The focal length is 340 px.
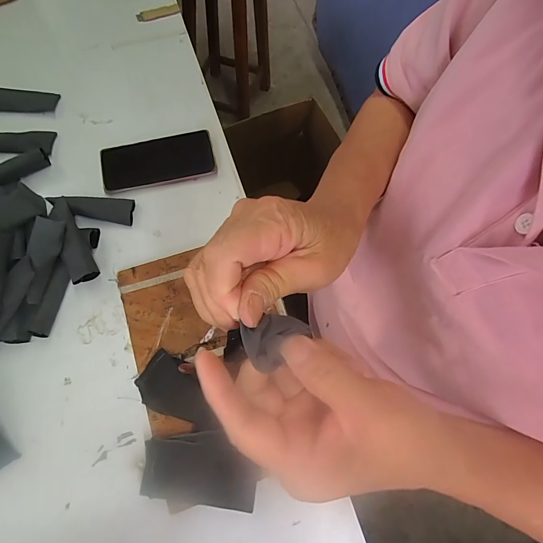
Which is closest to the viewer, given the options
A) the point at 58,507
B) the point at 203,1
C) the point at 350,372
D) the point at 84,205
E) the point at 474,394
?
the point at 350,372

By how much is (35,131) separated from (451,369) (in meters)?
0.596

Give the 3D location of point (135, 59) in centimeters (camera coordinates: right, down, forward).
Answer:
(-23.5, -36.4, 54.7)

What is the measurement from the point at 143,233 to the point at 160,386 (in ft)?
0.663

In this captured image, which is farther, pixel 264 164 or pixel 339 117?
pixel 339 117

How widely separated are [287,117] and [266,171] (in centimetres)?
29.3

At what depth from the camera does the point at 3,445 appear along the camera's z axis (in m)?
0.351

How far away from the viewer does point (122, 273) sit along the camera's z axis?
1.350 ft

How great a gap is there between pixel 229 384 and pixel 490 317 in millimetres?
171

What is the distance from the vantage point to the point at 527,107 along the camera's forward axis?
0.197 m

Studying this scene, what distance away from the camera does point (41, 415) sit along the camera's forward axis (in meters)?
0.366

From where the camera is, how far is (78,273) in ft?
1.275

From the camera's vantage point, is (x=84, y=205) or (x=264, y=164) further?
(x=264, y=164)

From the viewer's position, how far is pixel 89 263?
0.394 meters

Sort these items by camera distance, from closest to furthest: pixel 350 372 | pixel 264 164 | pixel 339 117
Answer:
pixel 350 372 < pixel 264 164 < pixel 339 117

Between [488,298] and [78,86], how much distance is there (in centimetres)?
62.0

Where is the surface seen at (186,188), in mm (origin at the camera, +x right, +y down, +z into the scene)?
(-125, -120, 472)

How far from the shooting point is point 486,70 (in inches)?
8.32

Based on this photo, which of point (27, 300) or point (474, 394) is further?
point (27, 300)

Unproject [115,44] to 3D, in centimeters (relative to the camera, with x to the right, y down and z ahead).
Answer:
(-27.3, -39.4, 54.9)

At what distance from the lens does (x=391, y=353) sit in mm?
303

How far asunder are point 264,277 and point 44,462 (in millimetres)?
368

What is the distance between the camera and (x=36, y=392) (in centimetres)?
37.1
